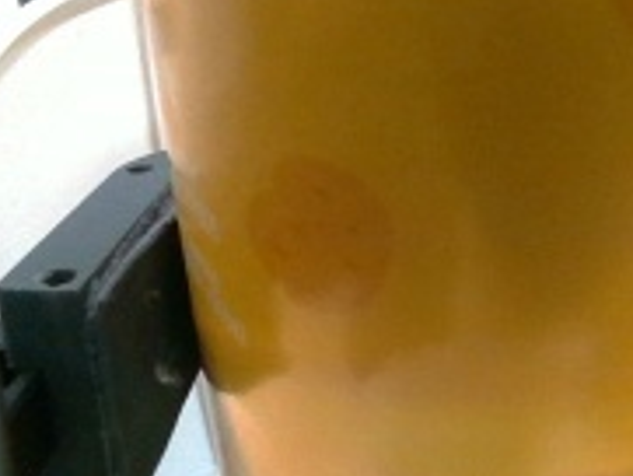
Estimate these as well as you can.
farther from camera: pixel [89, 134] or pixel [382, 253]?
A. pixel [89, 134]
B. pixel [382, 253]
A

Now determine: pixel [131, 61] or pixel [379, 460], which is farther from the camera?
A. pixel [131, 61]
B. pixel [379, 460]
A

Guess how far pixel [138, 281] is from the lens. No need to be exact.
3 inches

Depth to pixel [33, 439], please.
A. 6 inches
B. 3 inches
B

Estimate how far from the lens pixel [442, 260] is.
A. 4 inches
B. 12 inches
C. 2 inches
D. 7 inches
C

